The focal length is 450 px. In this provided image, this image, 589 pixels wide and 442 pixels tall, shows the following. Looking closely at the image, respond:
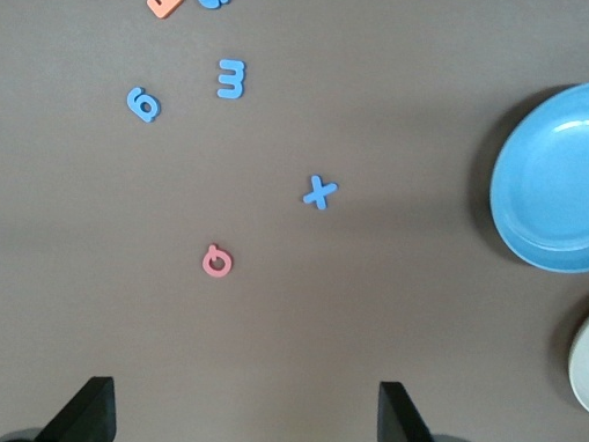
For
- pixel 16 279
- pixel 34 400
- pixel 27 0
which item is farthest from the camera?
pixel 34 400

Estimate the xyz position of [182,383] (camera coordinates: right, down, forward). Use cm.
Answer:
(-13.6, 19.7, 53.2)

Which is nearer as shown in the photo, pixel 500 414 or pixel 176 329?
pixel 176 329

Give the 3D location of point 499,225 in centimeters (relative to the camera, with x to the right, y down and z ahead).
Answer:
(20.4, 0.4, 45.5)

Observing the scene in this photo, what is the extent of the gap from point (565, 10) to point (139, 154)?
0.43m

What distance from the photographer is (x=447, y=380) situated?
0.54 metres

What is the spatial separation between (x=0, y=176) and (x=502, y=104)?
51.3 centimetres

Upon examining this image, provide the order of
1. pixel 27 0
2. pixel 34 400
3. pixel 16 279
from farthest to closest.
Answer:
1. pixel 34 400
2. pixel 16 279
3. pixel 27 0

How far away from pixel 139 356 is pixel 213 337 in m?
0.09

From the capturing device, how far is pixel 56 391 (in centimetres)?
52.8

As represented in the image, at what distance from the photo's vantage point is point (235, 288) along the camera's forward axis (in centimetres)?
49.8

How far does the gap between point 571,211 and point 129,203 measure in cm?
46.4

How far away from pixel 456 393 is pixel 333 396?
150 millimetres

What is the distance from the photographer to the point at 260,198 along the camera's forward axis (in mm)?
468

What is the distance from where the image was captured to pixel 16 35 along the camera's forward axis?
41.1cm

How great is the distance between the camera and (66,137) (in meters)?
0.44

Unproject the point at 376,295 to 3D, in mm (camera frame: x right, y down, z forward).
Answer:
(92, 84, 507)

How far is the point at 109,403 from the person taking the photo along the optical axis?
14.4 centimetres

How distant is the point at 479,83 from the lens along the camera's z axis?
0.44 meters

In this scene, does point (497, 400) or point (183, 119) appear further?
point (497, 400)

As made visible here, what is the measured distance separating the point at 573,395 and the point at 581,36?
1.351 ft

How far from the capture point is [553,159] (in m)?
0.46

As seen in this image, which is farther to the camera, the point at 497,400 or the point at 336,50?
the point at 497,400
